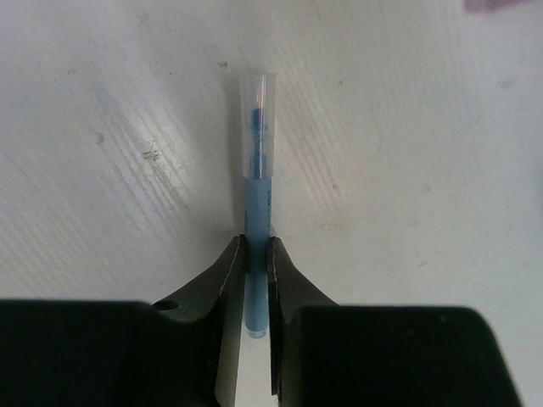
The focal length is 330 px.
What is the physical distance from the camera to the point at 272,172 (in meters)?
0.139

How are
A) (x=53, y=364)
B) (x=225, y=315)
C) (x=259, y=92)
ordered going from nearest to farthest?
(x=53, y=364) → (x=225, y=315) → (x=259, y=92)

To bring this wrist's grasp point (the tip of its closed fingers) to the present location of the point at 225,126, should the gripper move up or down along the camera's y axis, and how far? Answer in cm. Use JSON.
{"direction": "up", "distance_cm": 4.9}

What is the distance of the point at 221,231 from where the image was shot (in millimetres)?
146

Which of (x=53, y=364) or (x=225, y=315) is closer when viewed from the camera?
(x=53, y=364)

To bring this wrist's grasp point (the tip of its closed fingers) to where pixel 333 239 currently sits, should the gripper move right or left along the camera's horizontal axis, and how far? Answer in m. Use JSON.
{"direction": "right", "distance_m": 0.035}

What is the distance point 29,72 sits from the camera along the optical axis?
115 millimetres

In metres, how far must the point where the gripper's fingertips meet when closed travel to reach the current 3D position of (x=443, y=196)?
0.089

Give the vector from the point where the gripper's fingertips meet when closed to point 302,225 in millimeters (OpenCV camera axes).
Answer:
(20, -9, 0)

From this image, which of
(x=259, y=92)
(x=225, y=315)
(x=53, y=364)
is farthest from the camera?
(x=259, y=92)

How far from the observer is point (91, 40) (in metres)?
0.114

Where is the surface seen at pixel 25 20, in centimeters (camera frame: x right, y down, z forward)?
(-8.2, -6.3, 11.0)

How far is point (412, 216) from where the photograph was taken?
0.156 m

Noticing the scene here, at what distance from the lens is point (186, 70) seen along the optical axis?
0.121 meters

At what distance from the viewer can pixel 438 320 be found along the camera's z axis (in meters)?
0.033

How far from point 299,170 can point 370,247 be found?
5.3cm

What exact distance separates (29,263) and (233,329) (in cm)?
10.0

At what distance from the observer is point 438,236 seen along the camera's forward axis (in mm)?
162

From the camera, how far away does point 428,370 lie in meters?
0.030

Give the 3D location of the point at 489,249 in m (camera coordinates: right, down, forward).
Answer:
(0.111, 0.021, 0.168)

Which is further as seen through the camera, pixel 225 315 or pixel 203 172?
pixel 203 172

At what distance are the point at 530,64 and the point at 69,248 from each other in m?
0.208

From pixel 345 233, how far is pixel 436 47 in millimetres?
84

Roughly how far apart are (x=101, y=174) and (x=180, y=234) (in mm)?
40

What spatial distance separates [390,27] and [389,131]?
0.039 meters

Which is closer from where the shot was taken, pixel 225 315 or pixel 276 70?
pixel 225 315

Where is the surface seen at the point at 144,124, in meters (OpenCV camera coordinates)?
(-0.048, -0.032, 0.126)
